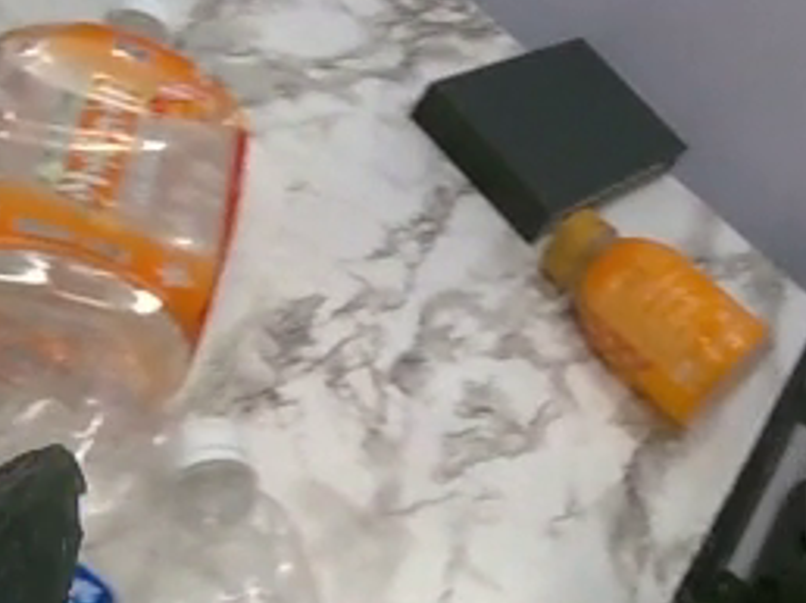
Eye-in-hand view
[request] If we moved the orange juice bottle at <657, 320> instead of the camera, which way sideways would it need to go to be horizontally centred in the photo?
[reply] Left.
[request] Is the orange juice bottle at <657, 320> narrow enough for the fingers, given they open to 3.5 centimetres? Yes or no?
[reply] No.
